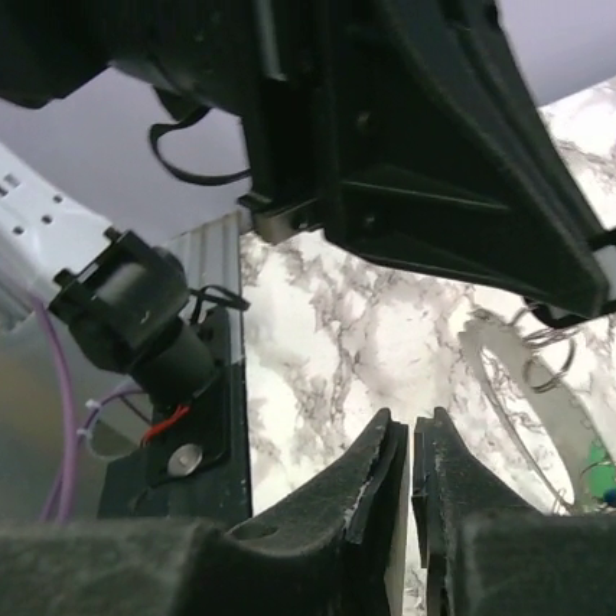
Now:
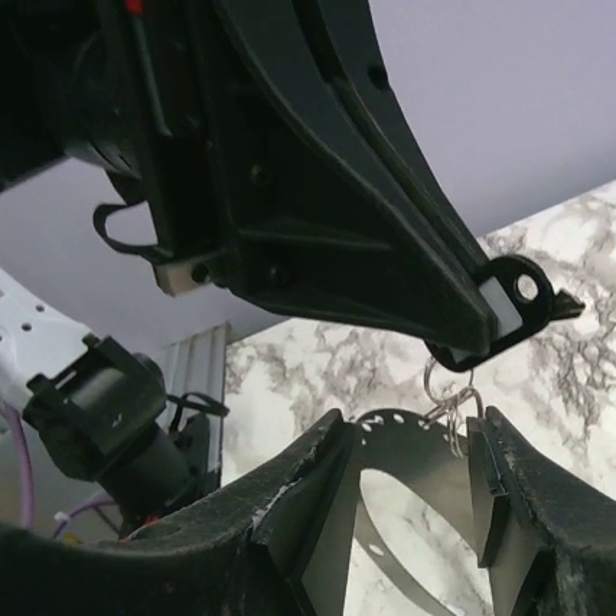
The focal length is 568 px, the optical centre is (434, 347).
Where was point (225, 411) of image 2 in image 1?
[245, 306]
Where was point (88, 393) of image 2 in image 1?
[113, 288]
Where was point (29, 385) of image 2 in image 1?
[56, 280]
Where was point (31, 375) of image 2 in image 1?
[56, 270]
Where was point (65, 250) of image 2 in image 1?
[65, 131]
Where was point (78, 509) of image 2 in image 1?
[108, 398]
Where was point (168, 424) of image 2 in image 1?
[188, 316]
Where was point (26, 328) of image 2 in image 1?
[47, 220]
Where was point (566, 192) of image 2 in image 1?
[596, 75]
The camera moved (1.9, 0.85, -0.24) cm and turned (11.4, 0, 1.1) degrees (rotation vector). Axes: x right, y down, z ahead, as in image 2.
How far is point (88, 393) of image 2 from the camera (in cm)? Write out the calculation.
Match in image 1: (113, 288)
Lens distortion: small
Without the rotation = (113, 288) rotated by (-11.4, 0, -1.1) degrees = (113, 408)
Shift in x = 113 - 88 = 25 px
Pixels from centre = 113 - 434 = -321 px
Depth = (focal length * move right - pixels from centre * move ahead) / shift = (568 * 1.9 - (-321) * (-0.24)) / 25 = (1079.2 - 77.04) / 25 = 1002.16 / 25 = 40.1 cm
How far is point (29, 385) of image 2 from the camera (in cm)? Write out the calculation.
Match in image 1: (56, 280)
Lens distortion: too large to triangulate
Depth by eye ~ 37.7 cm
